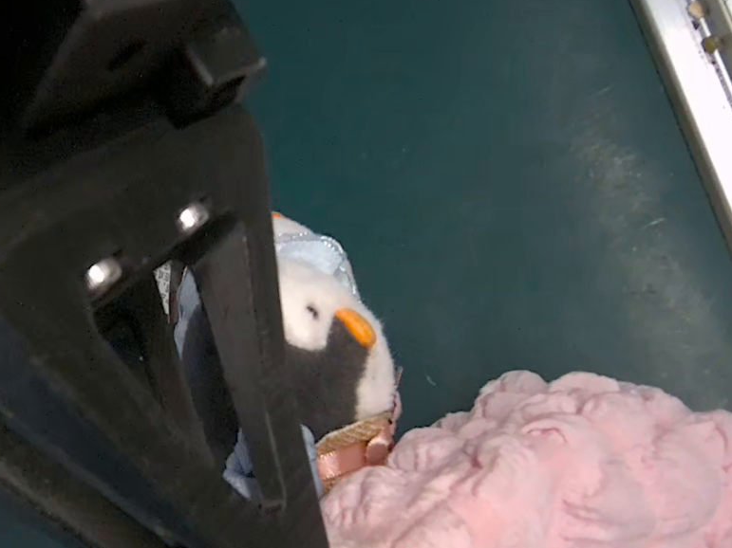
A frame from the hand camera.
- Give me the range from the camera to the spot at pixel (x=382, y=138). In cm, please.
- 28.6 cm.
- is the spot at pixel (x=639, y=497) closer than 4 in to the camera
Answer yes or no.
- No.
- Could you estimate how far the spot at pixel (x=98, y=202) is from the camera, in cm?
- 7.7 cm.
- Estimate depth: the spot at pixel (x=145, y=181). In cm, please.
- 8.6 cm.
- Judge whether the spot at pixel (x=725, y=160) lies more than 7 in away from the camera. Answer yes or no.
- Yes.
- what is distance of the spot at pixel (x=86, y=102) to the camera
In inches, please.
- 3.1 in.
